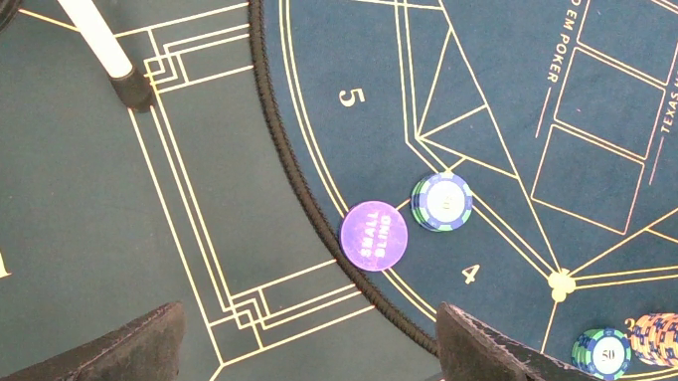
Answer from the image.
Is the purple disc more than 0.022 m in width? True or false?
Answer:
True
camera to the purple disc distance pls
Answer:
About 0.29 m.
